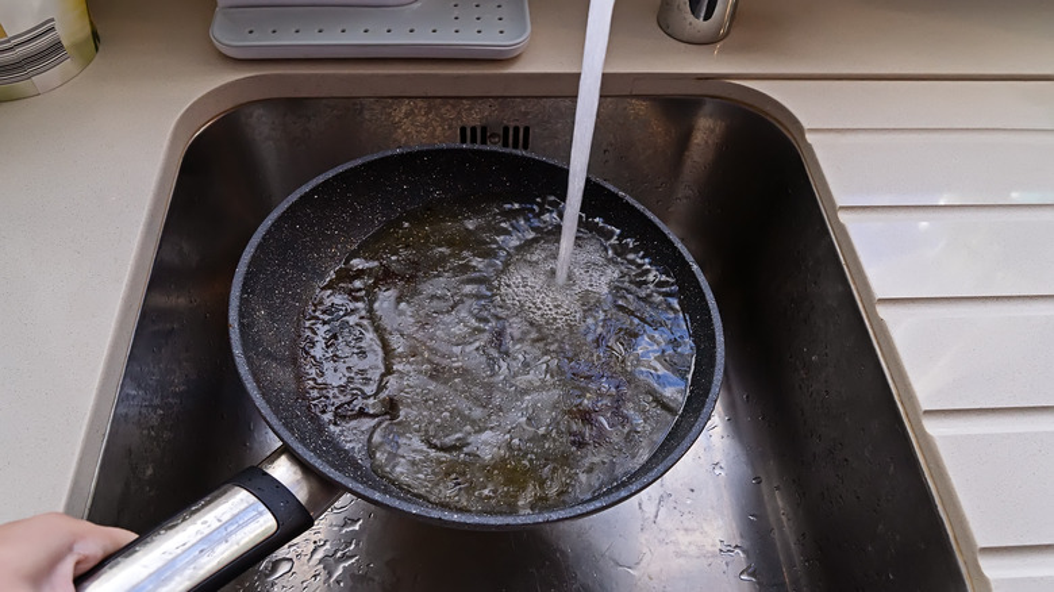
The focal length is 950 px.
For the pan's dark rim at (431, 508), the width is 27.5 centimetres.
The estimated depth of the pan's dark rim at (431, 508) from the camera is 54.6 centimetres.
